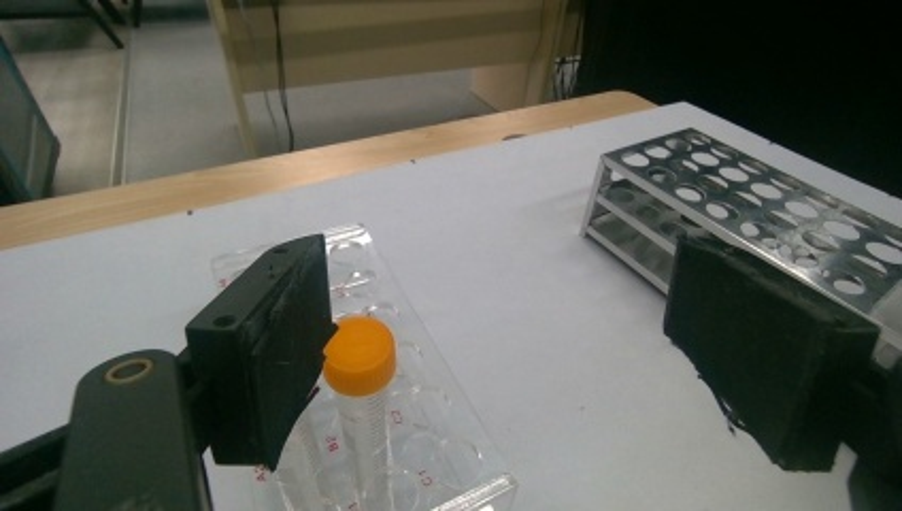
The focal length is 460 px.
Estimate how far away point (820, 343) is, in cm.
6.7
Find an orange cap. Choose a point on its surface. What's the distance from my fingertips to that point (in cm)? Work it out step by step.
Where the fingertips would meet: at (492, 263), depth ≈ 11.2 cm
Orange cap: at (358, 367), depth ≈ 12.4 cm
Forward = object depth − fingertip depth = 12.4 − 11.2 = 1.2 cm
Right of the fingertips ≈ -3.5 cm
Down from the fingertips ≈ 2.8 cm
Total distance = √(forward² + right² + down²) = √(1.2² + (-3.5)² + 2.8²) = 4.6 cm
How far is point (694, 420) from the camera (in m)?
0.252
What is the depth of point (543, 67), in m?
1.733
